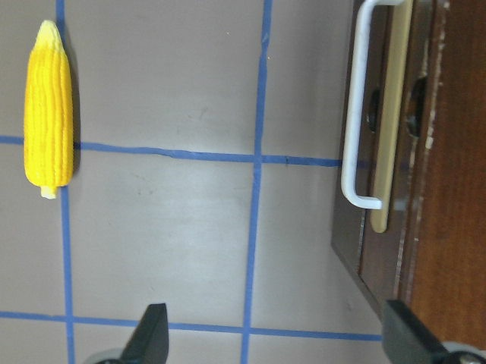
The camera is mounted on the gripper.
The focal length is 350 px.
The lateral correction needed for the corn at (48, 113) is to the left.
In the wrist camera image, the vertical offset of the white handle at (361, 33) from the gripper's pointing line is 0.158 meters up.
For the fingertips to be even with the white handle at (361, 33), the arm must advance 0.125 meters.
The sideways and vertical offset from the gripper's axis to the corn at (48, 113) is 0.235 meters left and 0.109 meters up.
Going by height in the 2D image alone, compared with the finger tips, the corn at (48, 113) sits higher.
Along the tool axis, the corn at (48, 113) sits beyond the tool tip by 0.246 meters.
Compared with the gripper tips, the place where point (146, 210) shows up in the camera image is higher.
